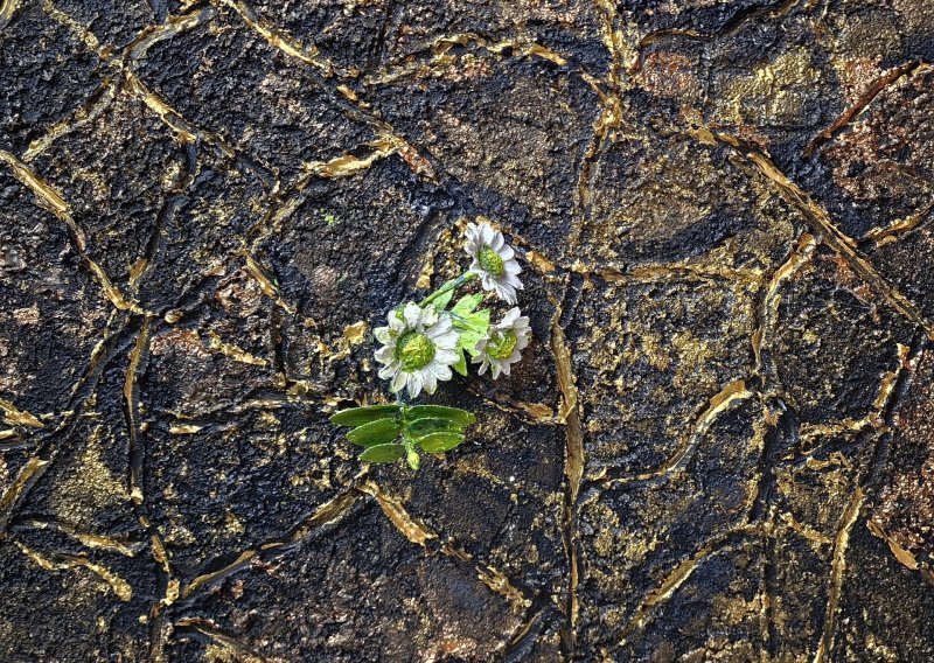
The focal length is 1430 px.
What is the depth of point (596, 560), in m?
0.570
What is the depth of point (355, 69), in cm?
56.9
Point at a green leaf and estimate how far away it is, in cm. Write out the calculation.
Location: (364, 414)
Edges: (330, 420), (398, 410)
Apparent span = sqrt((398 - 330)^2 + (420 - 410)^2) = 69 px
True span: about 2.5 cm
Distance = focal length * true span / apparent span = 1430 * 2.5 / 69 = 51.8 cm
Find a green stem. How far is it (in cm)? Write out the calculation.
Location: (448, 287)
Edges: (419, 305), (474, 273)
Apparent span = sqrt((474 - 419)^2 + (305 - 273)^2) = 64 px
True span: about 2.3 cm
Distance = focal length * true span / apparent span = 1430 * 2.3 / 64 = 51.4 cm
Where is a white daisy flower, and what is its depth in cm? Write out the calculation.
Location: (416, 349)
Edges: (410, 395), (422, 308)
Apparent span = sqrt((422 - 410)^2 + (395 - 308)^2) = 88 px
True span: about 3.1 cm
Distance = focal length * true span / apparent span = 1430 * 3.1 / 88 = 50.4 cm
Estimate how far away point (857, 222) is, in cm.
57.5
